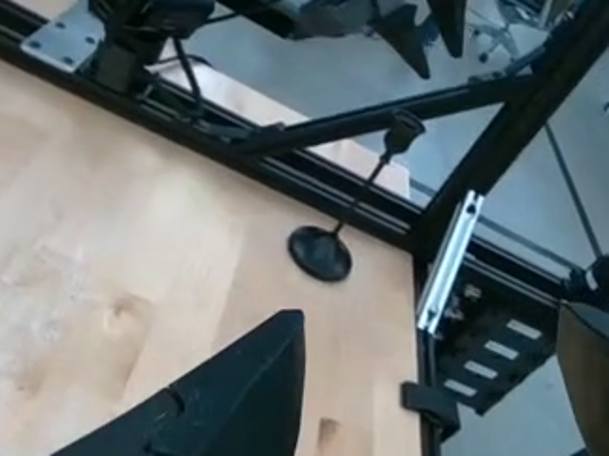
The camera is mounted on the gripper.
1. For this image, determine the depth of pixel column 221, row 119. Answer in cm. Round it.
approximately 66 cm
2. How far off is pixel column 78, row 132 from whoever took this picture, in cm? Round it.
approximately 58 cm
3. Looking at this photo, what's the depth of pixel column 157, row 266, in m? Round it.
approximately 0.50 m
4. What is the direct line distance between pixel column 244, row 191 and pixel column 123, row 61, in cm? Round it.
approximately 17 cm
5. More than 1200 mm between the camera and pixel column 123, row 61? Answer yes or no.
no
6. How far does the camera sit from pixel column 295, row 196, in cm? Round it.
approximately 66 cm
